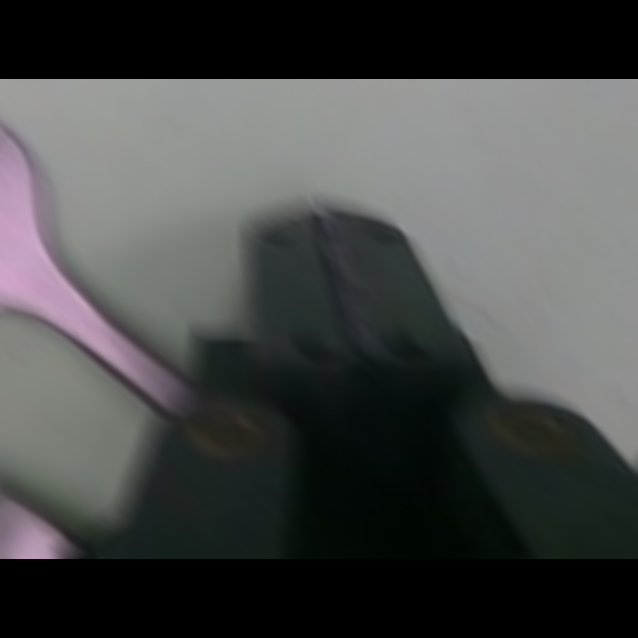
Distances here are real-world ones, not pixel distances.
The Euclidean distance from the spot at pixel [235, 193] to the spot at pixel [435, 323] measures 1.5 inches.
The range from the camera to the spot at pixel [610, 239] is 4.9 inches.
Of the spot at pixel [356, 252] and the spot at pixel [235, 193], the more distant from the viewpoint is the spot at pixel [235, 193].
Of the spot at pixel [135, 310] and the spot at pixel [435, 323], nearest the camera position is the spot at pixel [435, 323].
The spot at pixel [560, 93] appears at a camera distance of 4.7 inches.
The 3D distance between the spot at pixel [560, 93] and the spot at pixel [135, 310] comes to 2.5 inches.
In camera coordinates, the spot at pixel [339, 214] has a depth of 4.4 inches.
